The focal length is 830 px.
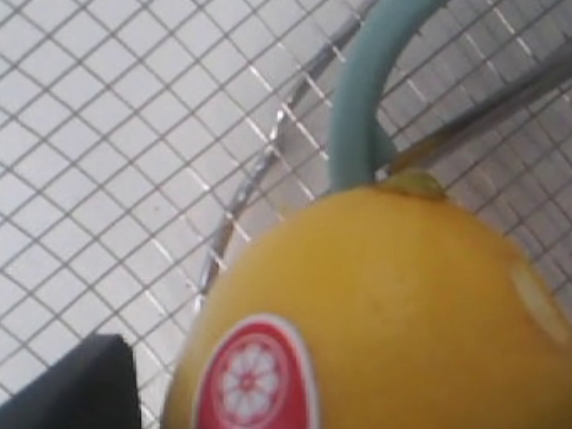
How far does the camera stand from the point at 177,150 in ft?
0.539

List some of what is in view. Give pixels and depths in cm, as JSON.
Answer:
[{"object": "lemon", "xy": [379, 394], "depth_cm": 8.9}, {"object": "red sticker", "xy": [254, 419], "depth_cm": 9.2}]

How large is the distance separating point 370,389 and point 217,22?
0.319 ft

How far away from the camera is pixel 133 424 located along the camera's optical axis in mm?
120

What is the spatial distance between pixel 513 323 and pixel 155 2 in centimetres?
10.6

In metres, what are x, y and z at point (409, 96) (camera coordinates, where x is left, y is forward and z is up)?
(-0.022, 0.148, 0.021)

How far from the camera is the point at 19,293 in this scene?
17.3cm

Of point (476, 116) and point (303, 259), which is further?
point (476, 116)

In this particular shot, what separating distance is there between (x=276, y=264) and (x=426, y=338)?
2.2 cm

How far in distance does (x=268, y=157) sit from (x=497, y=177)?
4.7 cm

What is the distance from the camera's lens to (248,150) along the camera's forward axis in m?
0.165

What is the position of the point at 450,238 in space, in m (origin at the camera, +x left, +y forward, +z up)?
(-0.020, 0.099, -0.003)

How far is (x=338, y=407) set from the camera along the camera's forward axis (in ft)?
0.292

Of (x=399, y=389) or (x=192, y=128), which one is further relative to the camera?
(x=192, y=128)

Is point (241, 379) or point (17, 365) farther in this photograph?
point (17, 365)

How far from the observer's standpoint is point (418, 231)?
0.099 metres

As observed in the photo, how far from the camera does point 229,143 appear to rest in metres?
0.166

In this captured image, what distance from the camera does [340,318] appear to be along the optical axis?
9.2 centimetres
